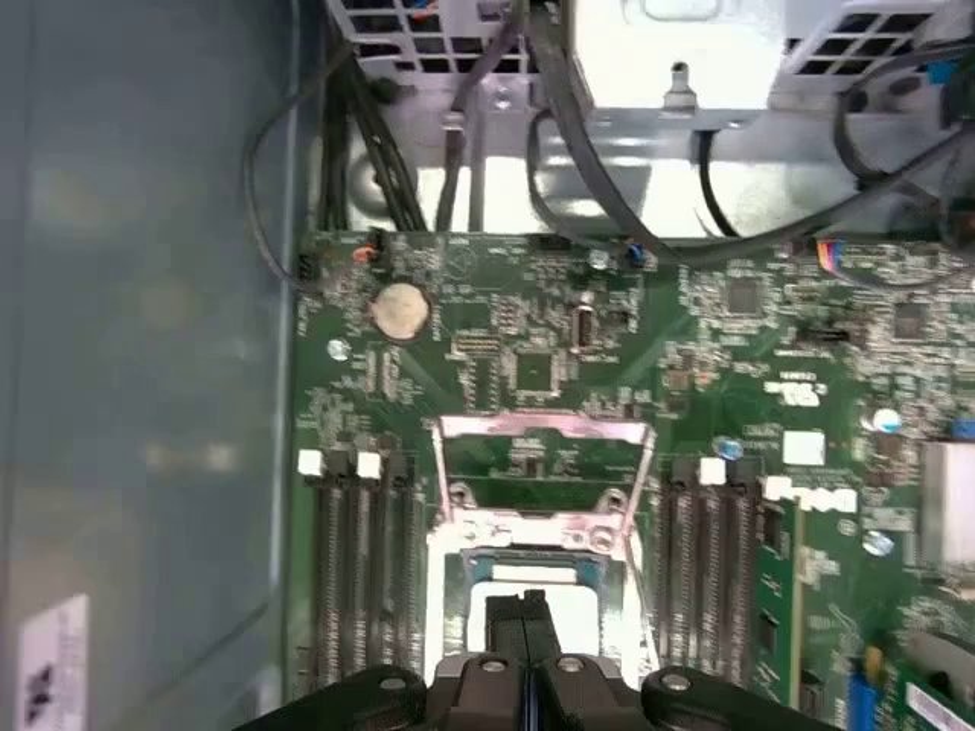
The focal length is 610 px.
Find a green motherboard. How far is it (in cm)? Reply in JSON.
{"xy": [492, 381], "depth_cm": 22.1}
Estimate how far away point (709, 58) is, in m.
0.145
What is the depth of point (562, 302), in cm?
22.2
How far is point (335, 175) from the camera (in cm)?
23.4
